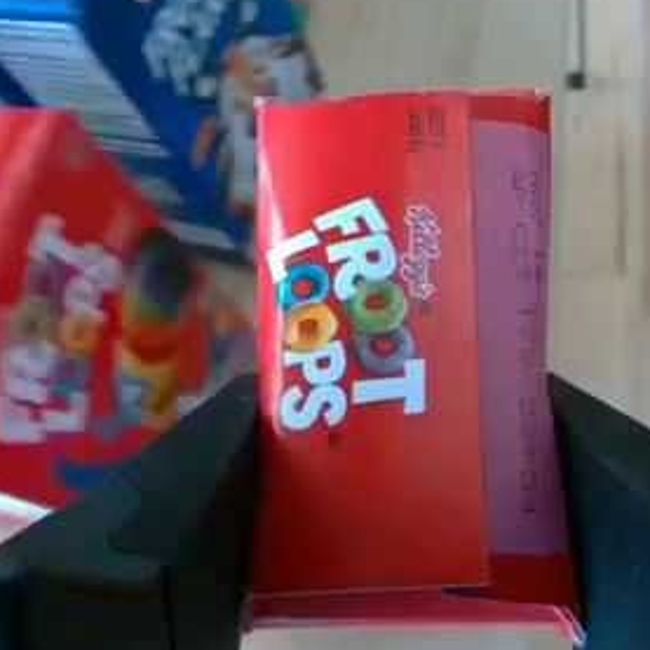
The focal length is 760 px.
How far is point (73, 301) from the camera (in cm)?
15.5
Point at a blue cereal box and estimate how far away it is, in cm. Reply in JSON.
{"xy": [123, 3], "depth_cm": 18.0}
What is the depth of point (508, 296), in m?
0.091
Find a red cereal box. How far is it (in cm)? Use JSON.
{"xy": [409, 510], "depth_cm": 8.4}
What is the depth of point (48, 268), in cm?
14.9
